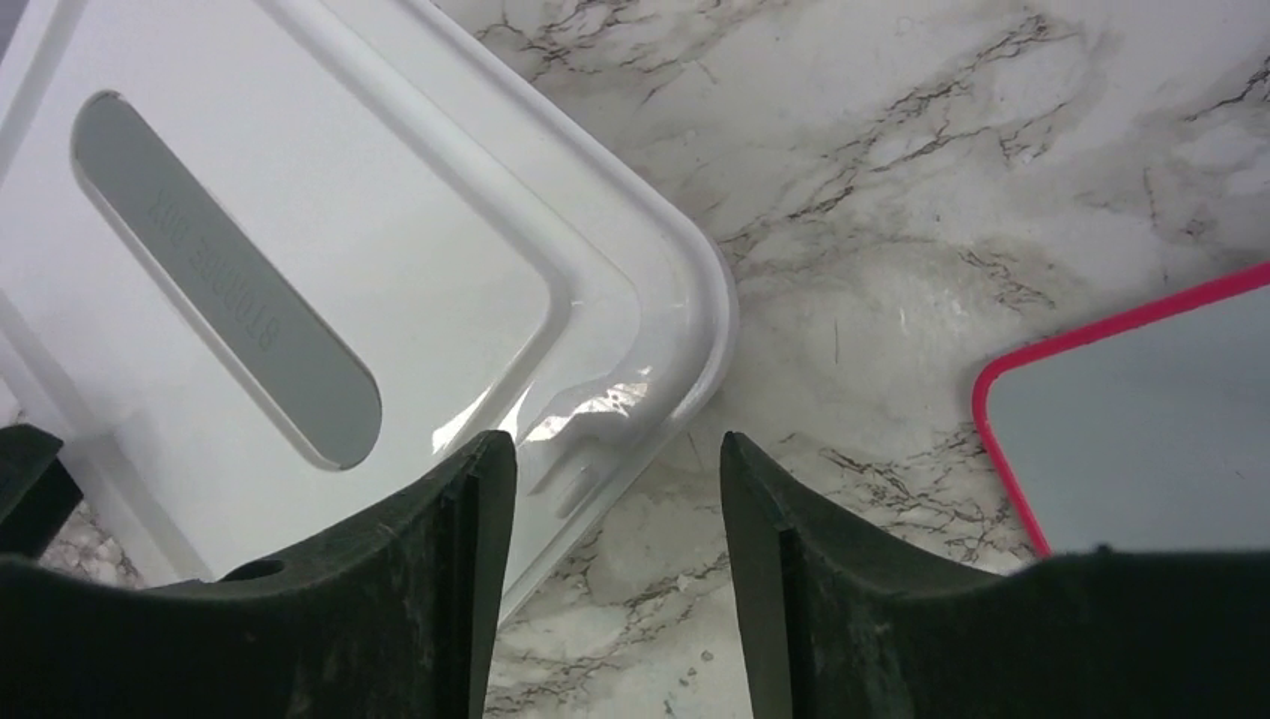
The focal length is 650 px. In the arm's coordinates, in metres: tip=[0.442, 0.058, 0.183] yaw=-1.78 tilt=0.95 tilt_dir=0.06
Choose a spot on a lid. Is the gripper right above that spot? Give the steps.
Lid: at (342, 265)
Spot straight below the gripper: (637, 440)
Offset right in the picture ~ -0.090 m
Offset up in the picture ~ 0.048 m
Picture right, in the arm's axes = (cos(yaw), sin(yaw)) = (cos(-1.78), sin(-1.78)) = (-0.208, -0.978)
Picture up, in the arm's axes = (-sin(yaw), cos(yaw)) = (0.978, -0.208)
Move = offset right * picture right + offset up * picture up = -0.090 * (-0.208, -0.978) + 0.048 * (0.978, -0.208) = (0.066, 0.078) m
Goal = tip + move = (0.442, 0.058) + (0.066, 0.078) = (0.508, 0.136) m
Distance to move = sqrt(0.066**2 + 0.078**2) = 0.102 m
Lined up (within 0.02 m)? 0.102 >= 0.02, so no
